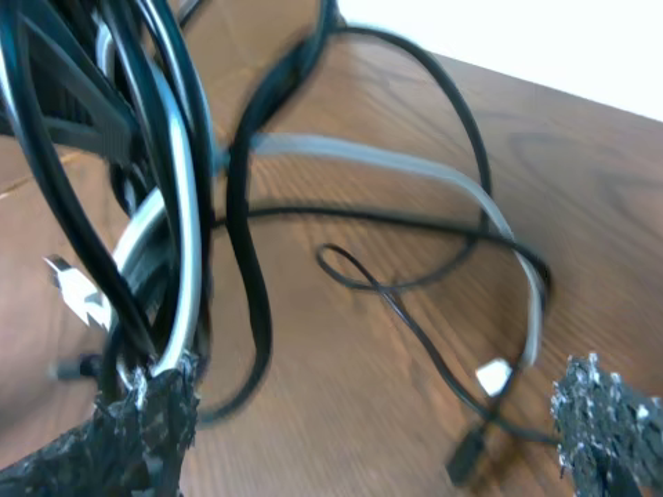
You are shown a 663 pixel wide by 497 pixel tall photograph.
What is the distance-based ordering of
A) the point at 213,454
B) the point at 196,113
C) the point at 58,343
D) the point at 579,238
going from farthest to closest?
1. the point at 58,343
2. the point at 579,238
3. the point at 213,454
4. the point at 196,113

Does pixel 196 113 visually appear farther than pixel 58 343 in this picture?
No

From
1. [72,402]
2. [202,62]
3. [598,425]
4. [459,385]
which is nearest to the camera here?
[598,425]

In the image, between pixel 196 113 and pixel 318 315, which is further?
pixel 318 315

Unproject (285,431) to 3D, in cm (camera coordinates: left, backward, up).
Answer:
(3.1, -31.3, -12.7)

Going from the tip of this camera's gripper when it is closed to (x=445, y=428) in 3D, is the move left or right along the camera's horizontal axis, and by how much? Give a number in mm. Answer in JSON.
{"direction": "right", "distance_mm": 65}

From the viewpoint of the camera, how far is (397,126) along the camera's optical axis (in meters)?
0.562

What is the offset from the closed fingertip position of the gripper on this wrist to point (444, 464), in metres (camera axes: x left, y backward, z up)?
(-0.060, -0.166, -0.094)

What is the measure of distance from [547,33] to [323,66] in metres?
0.409

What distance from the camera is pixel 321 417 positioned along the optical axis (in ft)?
1.022

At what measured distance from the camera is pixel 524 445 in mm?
253

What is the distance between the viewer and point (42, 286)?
566mm

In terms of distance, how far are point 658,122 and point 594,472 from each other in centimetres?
45.6

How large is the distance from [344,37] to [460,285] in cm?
68.7

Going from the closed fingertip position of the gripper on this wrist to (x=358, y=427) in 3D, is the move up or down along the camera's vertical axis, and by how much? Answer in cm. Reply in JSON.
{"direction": "down", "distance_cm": 8.4}

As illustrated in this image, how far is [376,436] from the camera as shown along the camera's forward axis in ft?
0.944

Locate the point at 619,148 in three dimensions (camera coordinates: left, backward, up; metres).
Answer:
(-0.272, -0.401, 0.095)

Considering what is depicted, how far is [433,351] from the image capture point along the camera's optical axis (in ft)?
1.042

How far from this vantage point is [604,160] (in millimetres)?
395

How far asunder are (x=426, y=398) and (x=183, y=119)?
0.240 m

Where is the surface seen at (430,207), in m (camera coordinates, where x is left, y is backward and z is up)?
(-0.096, -0.430, 0.040)

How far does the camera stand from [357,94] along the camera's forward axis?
666 millimetres

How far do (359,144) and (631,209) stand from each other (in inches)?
12.40

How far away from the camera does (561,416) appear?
0.085m

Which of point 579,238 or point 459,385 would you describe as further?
point 579,238

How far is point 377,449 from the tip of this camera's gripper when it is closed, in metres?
0.210

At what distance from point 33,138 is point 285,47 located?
0.882 meters
